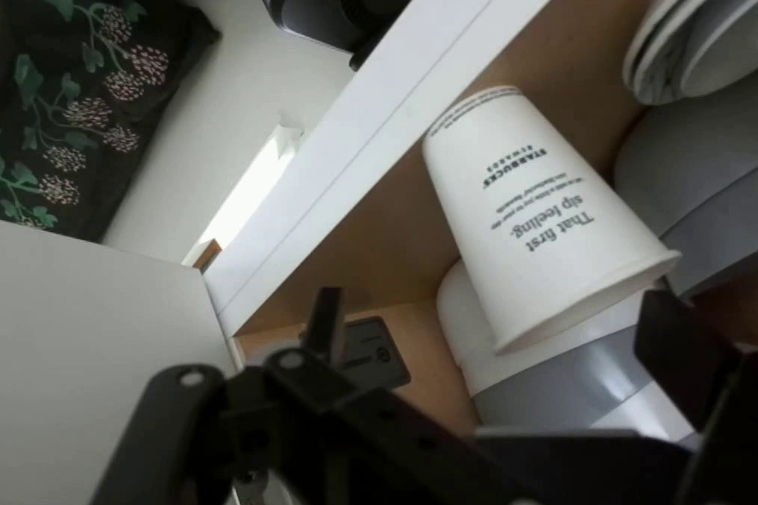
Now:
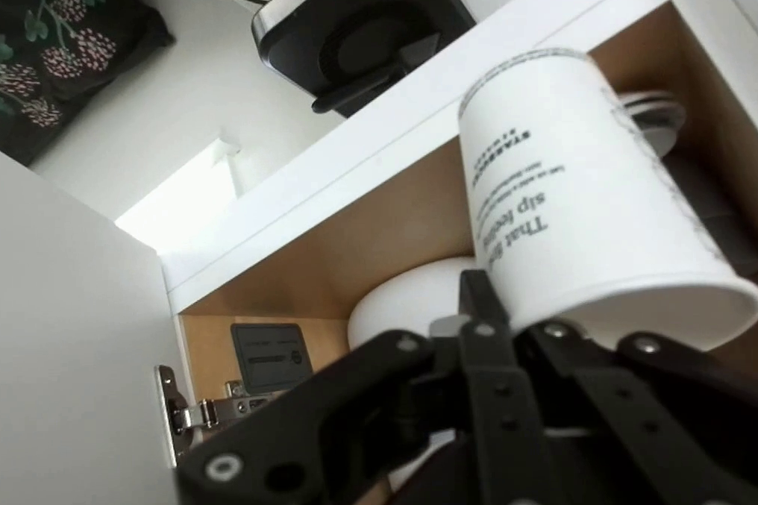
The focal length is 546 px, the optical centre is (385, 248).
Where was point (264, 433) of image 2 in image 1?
on the gripper
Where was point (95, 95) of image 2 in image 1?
[165, 109]
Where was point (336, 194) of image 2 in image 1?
[367, 167]
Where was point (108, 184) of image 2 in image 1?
[194, 194]
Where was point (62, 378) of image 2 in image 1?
[72, 461]
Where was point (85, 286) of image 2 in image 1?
[101, 336]
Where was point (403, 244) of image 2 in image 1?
hidden
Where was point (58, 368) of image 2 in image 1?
[65, 449]
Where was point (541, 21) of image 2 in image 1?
out of view
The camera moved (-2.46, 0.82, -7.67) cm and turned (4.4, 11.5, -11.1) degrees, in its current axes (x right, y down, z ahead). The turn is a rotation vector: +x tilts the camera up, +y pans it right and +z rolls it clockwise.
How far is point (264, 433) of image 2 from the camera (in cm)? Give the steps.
Same point in image 1: it moves with the camera, so can't triangulate
Depth by eye ≈ 9.2 cm
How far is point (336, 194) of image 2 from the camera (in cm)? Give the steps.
Same point in image 1: (367, 167)
Lens distortion: small
With the camera's turn undone = (367, 167) rotated by (-4.4, -11.5, 11.1) degrees = (269, 195)
Shift in x = 269 - 336 = -67 px
Pixels from centre = 269 - 385 = -116 px
Depth = (focal length × move right - pixels from centre × move ahead) / shift = (546 × (-2.46) - (-116) × (-7.67)) / (-67) = (-1343.16 - 889.72) / (-67) = -2232.88 / (-67) = 33.3 cm
